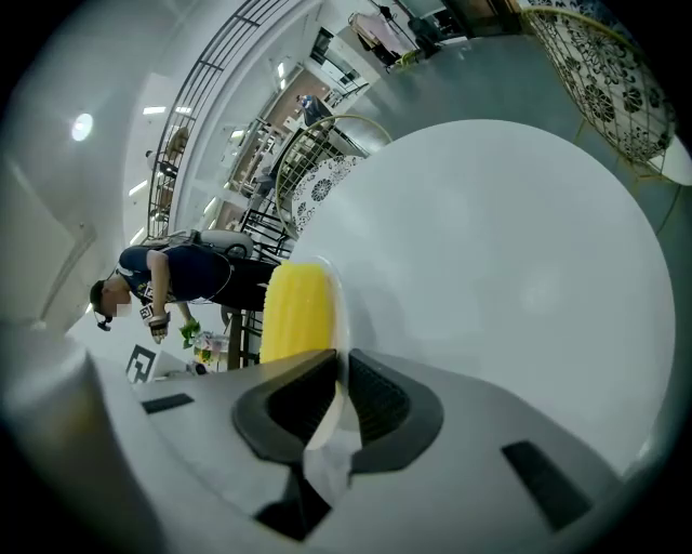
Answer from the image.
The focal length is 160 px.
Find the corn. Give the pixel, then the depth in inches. x=294, y=312, 4.7 inches
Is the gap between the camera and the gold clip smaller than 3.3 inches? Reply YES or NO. I don't see a gold clip.
